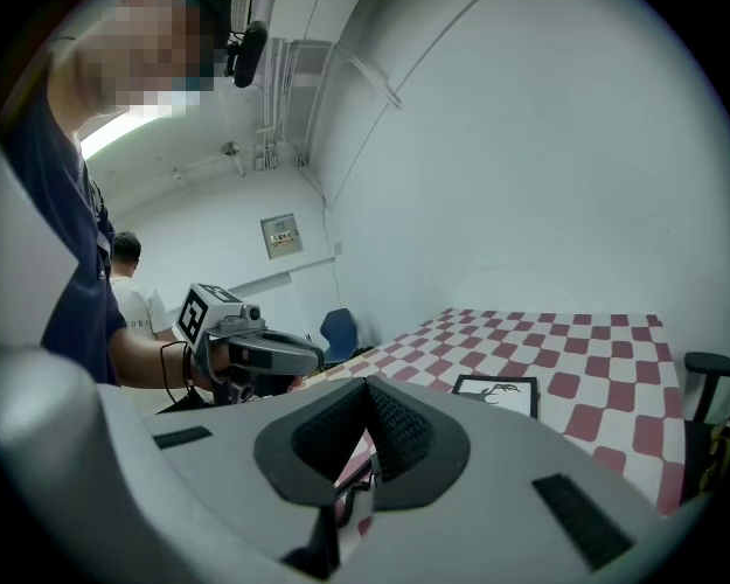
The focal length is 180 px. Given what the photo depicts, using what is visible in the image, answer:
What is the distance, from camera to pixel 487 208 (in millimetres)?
635

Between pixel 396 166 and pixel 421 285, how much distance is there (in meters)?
0.82

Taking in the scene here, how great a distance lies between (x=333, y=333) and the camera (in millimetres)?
2030

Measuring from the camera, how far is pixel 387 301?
1712 millimetres

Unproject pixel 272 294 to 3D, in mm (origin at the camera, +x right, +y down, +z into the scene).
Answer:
(-1242, 42, 2227)

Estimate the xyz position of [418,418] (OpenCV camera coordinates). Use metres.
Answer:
(0.022, 0.053, 0.063)

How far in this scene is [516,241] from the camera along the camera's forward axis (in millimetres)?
571

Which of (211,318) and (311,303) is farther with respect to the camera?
(311,303)

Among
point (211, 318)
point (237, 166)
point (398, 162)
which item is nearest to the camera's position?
point (211, 318)

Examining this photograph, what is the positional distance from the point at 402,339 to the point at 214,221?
2.71 meters

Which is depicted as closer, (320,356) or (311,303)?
(320,356)

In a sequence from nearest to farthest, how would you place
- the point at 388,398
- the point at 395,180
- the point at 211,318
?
the point at 388,398
the point at 211,318
the point at 395,180

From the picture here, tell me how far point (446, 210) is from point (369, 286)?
1235mm

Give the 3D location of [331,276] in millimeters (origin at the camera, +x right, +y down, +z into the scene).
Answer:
(-488, -227, 2509)

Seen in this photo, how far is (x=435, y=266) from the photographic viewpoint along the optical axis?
1033 mm

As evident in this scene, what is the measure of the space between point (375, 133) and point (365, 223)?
77.2 centimetres

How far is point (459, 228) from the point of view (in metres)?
0.80

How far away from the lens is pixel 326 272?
2482 mm

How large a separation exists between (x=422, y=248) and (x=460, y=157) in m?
0.57

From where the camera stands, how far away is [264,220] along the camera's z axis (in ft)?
6.96

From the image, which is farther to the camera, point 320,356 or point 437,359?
point 437,359

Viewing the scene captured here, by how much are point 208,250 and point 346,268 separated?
1.90m

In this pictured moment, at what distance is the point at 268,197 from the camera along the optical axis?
6.974ft
